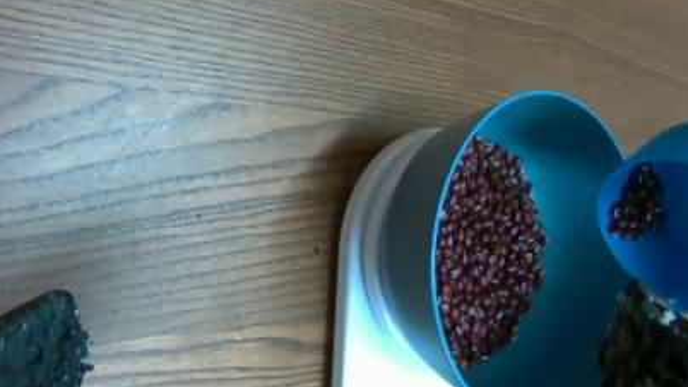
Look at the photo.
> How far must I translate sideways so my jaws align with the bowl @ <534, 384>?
Right: 0.098 m.
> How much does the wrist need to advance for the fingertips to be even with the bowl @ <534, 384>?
0.140 m.
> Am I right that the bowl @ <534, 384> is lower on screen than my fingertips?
Yes.
